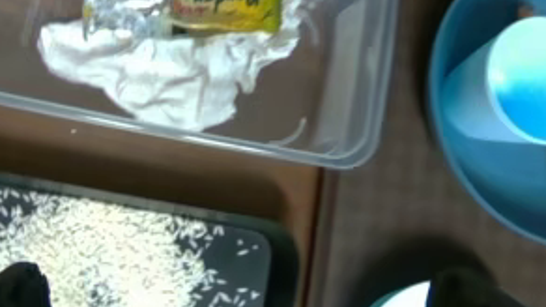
Query: How far is the surface at <227, 158> from where the picture was taken (cm)? Tell me briefly.
Result: The camera is 41.5 cm from the surface at <227, 158>.
Query: the camera and the surface at <528, 8> more than 30 cm apart? Yes or no?
Result: Yes.
Query: depth of the surface at <219, 227>
Give it in cm. Tell me briefly.
Result: Looks like 40.9 cm.
